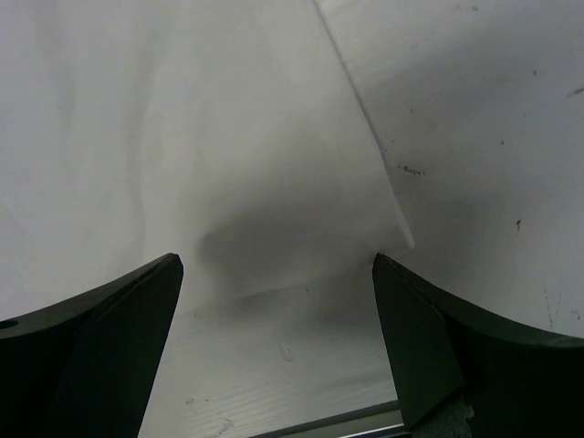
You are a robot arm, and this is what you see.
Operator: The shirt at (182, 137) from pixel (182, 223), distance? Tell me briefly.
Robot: approx 40 mm
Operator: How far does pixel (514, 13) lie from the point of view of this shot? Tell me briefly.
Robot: Somewhere near 120 mm.
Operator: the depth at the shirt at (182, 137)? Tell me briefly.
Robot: Approximately 149 mm.
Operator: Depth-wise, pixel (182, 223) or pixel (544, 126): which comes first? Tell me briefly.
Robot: It's pixel (544, 126).
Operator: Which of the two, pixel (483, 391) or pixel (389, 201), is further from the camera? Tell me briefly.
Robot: Pixel (389, 201), I'd say.
